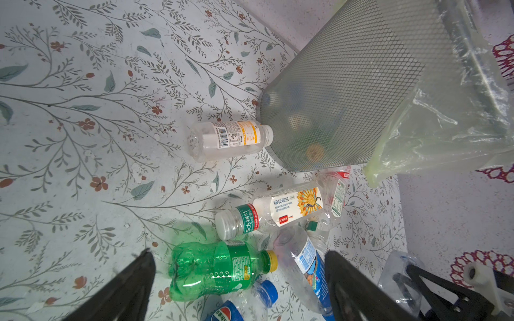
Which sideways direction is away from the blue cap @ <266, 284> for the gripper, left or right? Left.
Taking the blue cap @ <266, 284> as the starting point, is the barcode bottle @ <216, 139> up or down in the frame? Up.
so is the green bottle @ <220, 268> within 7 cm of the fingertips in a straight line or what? No.
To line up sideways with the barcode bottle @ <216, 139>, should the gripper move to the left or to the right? Left.
